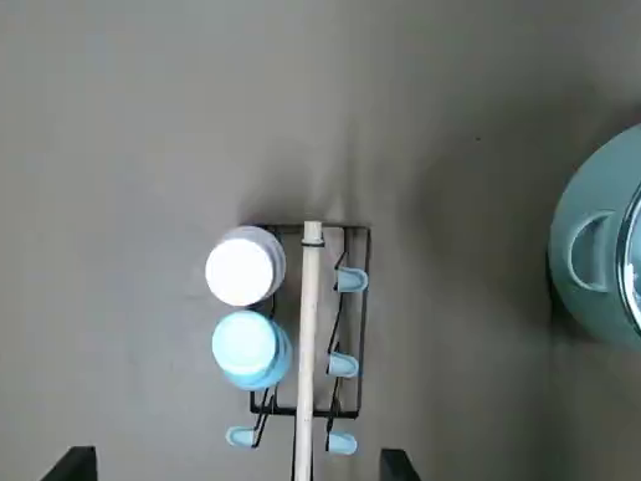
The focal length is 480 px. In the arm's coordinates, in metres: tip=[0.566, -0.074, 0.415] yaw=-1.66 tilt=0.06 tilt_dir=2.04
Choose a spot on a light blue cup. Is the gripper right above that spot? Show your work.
Light blue cup: pixel (252, 348)
Spot straight below the gripper: (283, 285)
Error right in the image ≈ -0.022 m
Error up in the image ≈ -0.034 m
Image right, in the arm's axes = (cos(yaw), sin(yaw)) = (cos(-1.66), sin(-1.66)) = (-0.089, -0.996)
Image up, in the arm's axes = (-sin(yaw), cos(yaw)) = (0.996, -0.089)
Move = error right · image right + error up · image up = -0.022 · (-0.089, -0.996) + (-0.034) · (0.996, -0.089) = (-0.032, 0.025) m
Goal = tip + move = (0.566, -0.074) + (-0.032, 0.025) = (0.534, -0.049) m
Distance to move = √((-0.032)² + 0.025²) = 0.041 m
Lined up (within 0.02 m)? 0.041 ≥ 0.02, so no
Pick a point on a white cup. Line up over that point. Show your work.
White cup: pixel (246, 264)
Spot straight below the gripper: (283, 285)
Error right in the image ≈ -0.026 m
Error up in the image ≈ 0.040 m
Image right, in the arm's axes = (cos(yaw), sin(yaw)) = (cos(-1.66), sin(-1.66)) = (-0.089, -0.996)
Image up, in the arm's axes = (-sin(yaw), cos(yaw)) = (0.996, -0.089)
Move = error right · image right + error up · image up = -0.026 · (-0.089, -0.996) + 0.040 · (0.996, -0.089) = (0.042, 0.022) m
Goal = tip + move = (0.566, -0.074) + (0.042, 0.022) = (0.608, -0.052) m
Distance to move = √(0.042² + 0.022²) = 0.047 m
Lined up already (within 0.02 m)? 0.047 ≥ 0.02, so no
